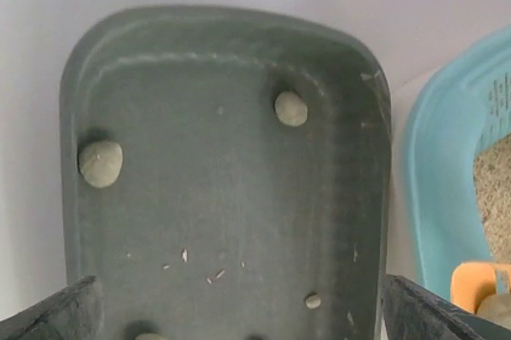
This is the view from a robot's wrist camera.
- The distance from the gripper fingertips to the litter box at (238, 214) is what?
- Approximately 254 millimetres
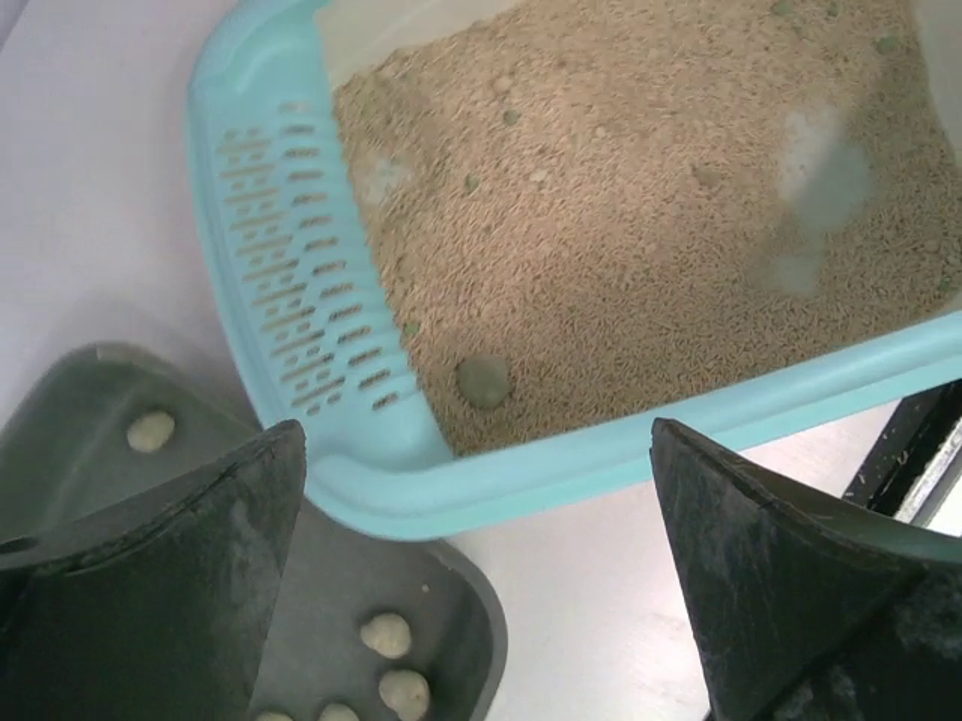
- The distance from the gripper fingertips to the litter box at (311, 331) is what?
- Approximately 188 millimetres
